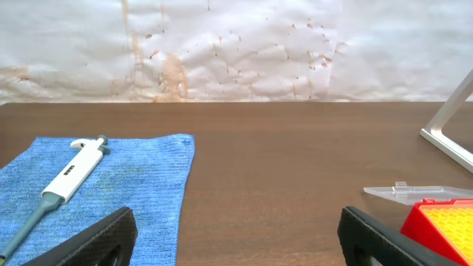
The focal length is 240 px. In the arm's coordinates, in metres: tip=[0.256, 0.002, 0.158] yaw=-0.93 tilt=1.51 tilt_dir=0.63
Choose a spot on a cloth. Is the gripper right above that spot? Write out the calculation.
Cloth: at (137, 179)
Going straight down, the gripper lands: below the picture
Error right in the picture ≈ -0.149 m
Error up in the picture ≈ 0.201 m
Picture right, in the arm's axes = (cos(yaw), sin(yaw)) = (cos(-0.93), sin(-0.93)) = (0.598, -0.802)
Picture up, in the arm's axes = (-sin(yaw), cos(yaw)) = (0.802, 0.598)
Move = error right × picture right + error up × picture up = -0.149 × (0.598, -0.802) + 0.201 × (0.802, 0.598) = (0.072, 0.240) m
Goal = tip + move = (0.256, 0.002) + (0.072, 0.240) = (0.328, 0.242) m
Distance to move = √(0.072² + 0.240²) = 0.251 m
Lined up (within 0.02 m)? 0.251 ≥ 0.02, so no
